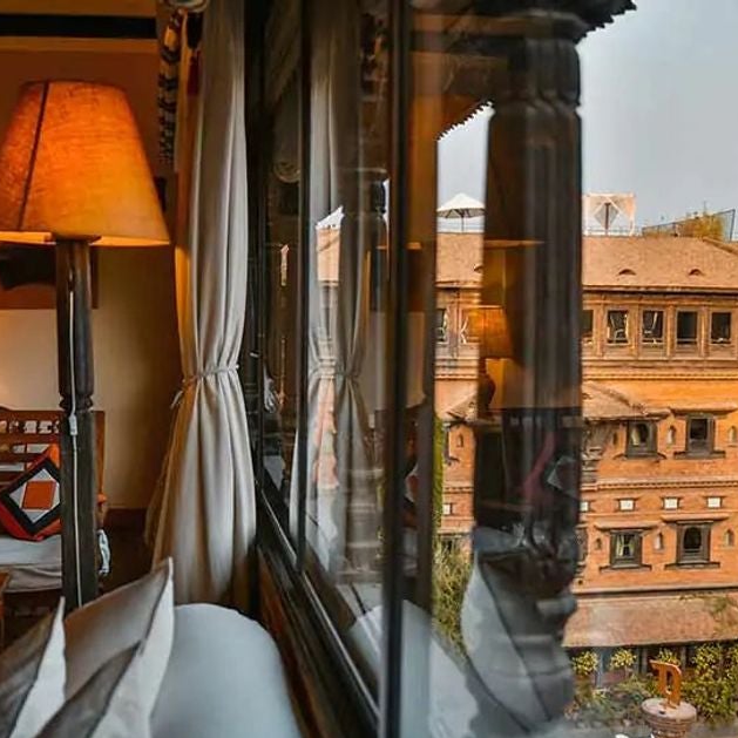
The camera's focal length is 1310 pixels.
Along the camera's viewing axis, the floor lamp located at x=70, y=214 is 3.08 metres out.
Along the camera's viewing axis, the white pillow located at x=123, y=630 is 2.62 metres out.
